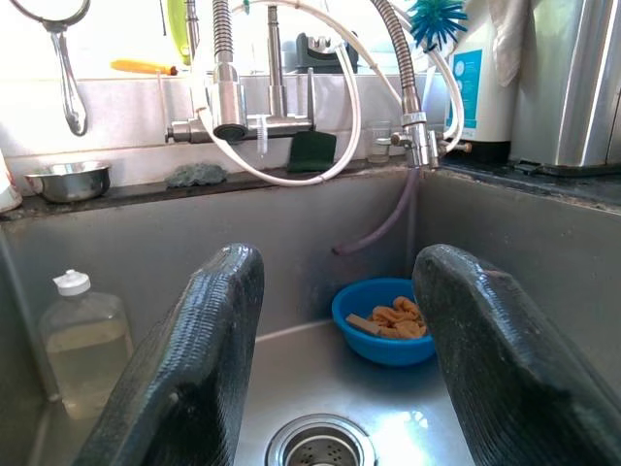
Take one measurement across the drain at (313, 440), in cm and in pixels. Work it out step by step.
Real size ≈ 10.0 cm
Endpoints: (272, 440), (369, 440)
Size in pixels = 369 - 272 = 97 px
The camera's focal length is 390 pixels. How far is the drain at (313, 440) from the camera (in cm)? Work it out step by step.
Depth = focal length * real size / size in pixels = 390 * 10.0 / 97 = 40.2 cm
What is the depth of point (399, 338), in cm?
50.8
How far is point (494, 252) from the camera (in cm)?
46.0
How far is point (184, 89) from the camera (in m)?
0.481
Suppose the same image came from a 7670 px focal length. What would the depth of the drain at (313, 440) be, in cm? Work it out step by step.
Depth = focal length * real size / size in pixels = 7670 * 10.0 / 97 = 790.7 cm
